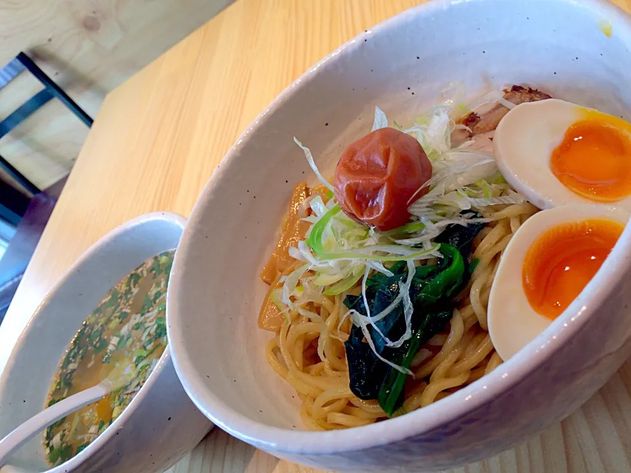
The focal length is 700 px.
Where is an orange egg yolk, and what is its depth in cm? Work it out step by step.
Location: (565, 262)
Opposite edges: (528, 301), (606, 220)
Apparent size = sqrt((606 - 528)^2 + (301 - 220)^2) = 112 px
Actual size: about 3.4 cm
Depth = focal length * actual size / apparent size = 700 * 3.4 / 112 = 21.2 cm
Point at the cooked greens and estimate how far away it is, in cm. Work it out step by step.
Location: (394, 325)
Opposite edges: (355, 395), (472, 224)
Apparent size = sqrt((472 - 355)^2 + (395 - 224)^2) = 207 px
Actual size: about 6.8 cm
Depth = focal length * actual size / apparent size = 700 * 6.8 / 207 = 23.0 cm
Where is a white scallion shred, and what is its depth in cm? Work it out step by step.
Location: (313, 165)
Opposite edges: (294, 136), (331, 191)
Apparent size = sqrt((331 - 294)^2 + (191 - 136)^2) = 66 px
Actual size: about 2.5 cm
Depth = focal length * actual size / apparent size = 700 * 2.5 / 66 = 26.5 cm
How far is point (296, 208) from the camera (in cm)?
28.1
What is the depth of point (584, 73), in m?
0.237
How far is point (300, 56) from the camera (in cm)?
37.2
